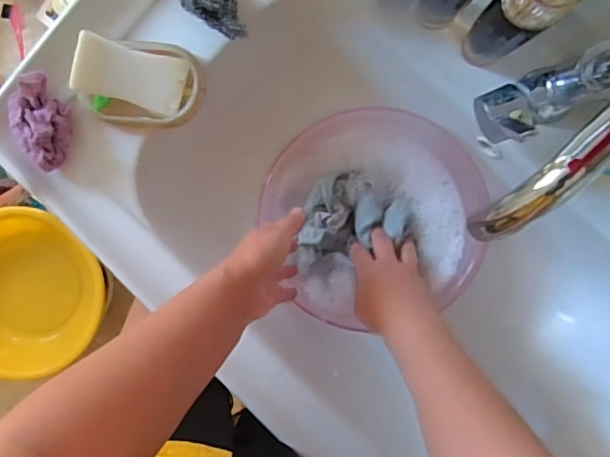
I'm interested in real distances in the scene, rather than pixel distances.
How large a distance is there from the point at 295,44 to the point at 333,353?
345mm

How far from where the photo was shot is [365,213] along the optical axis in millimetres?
619

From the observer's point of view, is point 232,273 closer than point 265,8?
Yes

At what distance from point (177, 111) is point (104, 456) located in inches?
13.13

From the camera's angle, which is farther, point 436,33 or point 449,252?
point 449,252

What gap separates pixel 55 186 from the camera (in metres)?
0.52

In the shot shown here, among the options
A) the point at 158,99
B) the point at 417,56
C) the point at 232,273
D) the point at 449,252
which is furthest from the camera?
the point at 449,252

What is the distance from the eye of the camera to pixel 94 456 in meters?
0.28

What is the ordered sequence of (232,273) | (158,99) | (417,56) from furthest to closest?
1. (417,56)
2. (158,99)
3. (232,273)

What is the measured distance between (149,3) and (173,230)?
10.44 inches

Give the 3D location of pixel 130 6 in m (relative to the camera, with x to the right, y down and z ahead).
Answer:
(-0.185, -0.234, 0.525)

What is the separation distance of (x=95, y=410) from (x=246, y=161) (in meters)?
0.41

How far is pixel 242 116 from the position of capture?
0.62m

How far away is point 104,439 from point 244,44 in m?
0.44

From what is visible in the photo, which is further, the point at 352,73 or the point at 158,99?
the point at 352,73

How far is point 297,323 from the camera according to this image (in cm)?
59.5

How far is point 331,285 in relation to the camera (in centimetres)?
60.7

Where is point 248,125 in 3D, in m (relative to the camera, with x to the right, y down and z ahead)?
(-0.071, -0.126, 0.629)

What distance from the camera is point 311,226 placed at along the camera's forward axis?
610mm

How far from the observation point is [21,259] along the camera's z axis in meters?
1.08

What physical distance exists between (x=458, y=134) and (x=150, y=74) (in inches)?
12.68

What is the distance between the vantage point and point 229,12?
0.50 metres

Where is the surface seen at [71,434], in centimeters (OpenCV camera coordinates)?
(-13.0, 11.5, 27.2)
